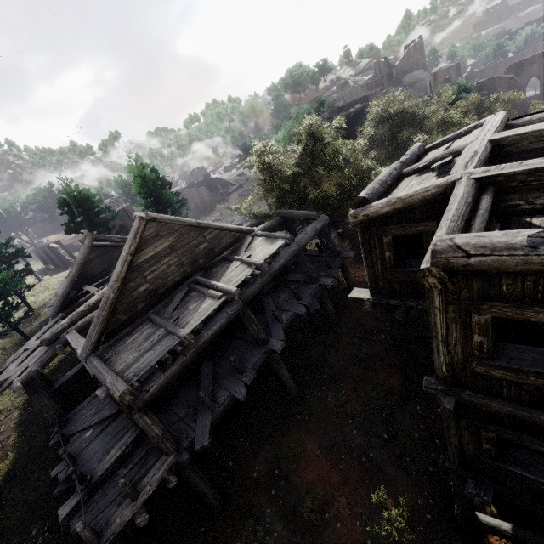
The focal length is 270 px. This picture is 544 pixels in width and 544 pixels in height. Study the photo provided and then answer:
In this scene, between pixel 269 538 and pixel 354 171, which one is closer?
pixel 269 538

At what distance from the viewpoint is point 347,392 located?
11.4 meters

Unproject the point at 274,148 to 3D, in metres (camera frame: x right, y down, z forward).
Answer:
(0.17, -7.24, 15.93)

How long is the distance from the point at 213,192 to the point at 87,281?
4898 centimetres

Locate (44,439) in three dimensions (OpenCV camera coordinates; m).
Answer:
(-11.36, 8.39, 13.59)

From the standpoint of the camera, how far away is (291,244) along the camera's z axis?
1248 cm

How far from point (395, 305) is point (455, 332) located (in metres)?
3.11

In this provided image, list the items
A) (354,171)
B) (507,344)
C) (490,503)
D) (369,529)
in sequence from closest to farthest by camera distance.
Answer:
(507,344) → (490,503) → (369,529) → (354,171)

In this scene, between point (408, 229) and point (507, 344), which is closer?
point (507, 344)

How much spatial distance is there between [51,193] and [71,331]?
73.6m

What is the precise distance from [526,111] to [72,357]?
6144cm

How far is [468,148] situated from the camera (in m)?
6.18

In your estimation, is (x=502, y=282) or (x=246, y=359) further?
(x=246, y=359)

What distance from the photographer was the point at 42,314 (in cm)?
2834

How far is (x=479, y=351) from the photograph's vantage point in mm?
4285

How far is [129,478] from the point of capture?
833 cm

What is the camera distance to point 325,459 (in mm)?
9805

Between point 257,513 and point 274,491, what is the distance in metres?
0.82

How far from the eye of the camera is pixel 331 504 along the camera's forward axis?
8.80 metres

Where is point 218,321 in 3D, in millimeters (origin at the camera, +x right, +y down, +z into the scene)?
(-1848, 1730, 9461)

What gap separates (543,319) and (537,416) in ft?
6.21

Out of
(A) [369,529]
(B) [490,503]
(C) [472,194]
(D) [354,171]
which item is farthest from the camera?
(D) [354,171]

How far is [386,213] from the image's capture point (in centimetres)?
641
